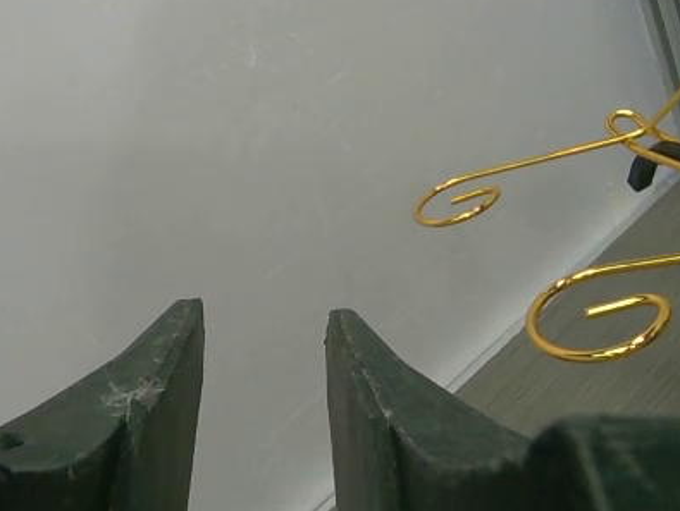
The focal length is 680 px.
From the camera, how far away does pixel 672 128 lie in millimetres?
812

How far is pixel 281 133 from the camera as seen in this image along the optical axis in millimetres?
563

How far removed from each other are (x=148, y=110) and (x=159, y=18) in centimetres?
7.0

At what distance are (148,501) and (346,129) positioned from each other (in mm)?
527

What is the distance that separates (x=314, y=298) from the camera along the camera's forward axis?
24.14 inches

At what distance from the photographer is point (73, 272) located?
50.0 cm

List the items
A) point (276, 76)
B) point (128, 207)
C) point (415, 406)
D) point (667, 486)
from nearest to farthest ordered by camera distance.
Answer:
point (667, 486) → point (415, 406) → point (128, 207) → point (276, 76)

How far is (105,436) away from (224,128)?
48.4 centimetres

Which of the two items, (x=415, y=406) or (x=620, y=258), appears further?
(x=620, y=258)

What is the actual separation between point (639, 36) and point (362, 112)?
356 mm

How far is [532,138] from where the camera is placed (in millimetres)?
704

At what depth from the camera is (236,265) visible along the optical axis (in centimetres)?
56.8

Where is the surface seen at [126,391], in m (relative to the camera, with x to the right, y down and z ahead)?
(-0.029, 0.019, 0.090)

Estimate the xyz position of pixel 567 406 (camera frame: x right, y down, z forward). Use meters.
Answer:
(0.196, 0.131, 0.610)

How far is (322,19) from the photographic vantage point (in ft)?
1.835

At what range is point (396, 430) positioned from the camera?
8.1 centimetres

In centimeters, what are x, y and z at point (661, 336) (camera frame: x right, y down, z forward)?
(28.2, 7.1, 62.4)

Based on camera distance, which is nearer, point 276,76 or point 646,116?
point 276,76

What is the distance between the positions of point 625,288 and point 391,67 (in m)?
0.320

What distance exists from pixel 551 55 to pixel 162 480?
2.236ft

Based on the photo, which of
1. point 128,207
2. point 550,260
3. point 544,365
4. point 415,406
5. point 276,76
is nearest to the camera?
point 415,406

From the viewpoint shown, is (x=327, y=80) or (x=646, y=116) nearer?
(x=327, y=80)

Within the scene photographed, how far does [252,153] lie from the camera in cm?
55.4
